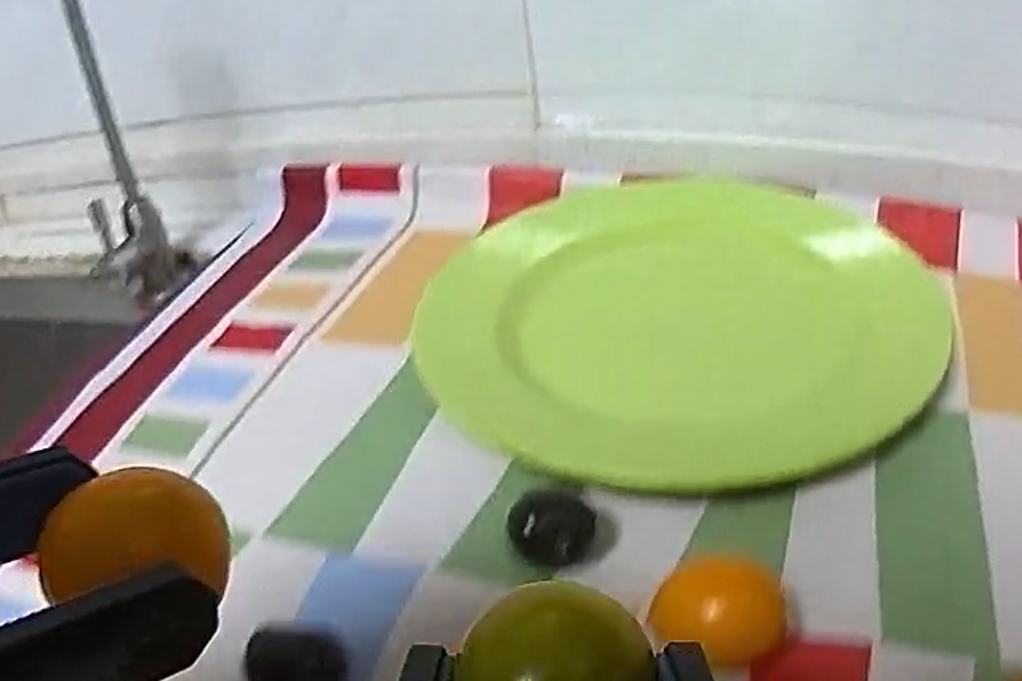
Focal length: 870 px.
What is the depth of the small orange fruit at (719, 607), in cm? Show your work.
Actual size ≈ 3.8 cm
Edges: (664, 581), (790, 641)
Size in the image = sqrt((790 - 664)^2 + (641 - 581)^2) = 140 px
Distance = focal length * actual size / size in the image = 870 * 3.8 / 140 = 23.6 cm
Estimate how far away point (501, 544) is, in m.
0.280
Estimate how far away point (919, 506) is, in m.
0.273
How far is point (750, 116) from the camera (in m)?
0.419
